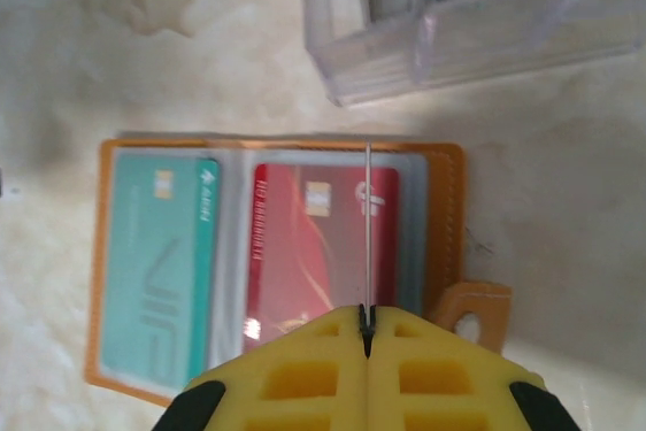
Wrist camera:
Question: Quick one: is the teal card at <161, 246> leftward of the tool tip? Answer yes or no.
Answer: yes

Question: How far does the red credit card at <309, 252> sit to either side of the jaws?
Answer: left 1.9 cm

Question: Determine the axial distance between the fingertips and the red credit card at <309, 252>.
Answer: 5.1 cm

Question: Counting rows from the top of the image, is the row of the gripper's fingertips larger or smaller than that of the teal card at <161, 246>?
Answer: larger

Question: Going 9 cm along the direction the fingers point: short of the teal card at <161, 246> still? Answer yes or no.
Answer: no

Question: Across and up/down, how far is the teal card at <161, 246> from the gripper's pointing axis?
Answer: left 7.9 cm and down 3.2 cm

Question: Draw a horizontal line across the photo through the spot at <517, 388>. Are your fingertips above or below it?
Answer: above

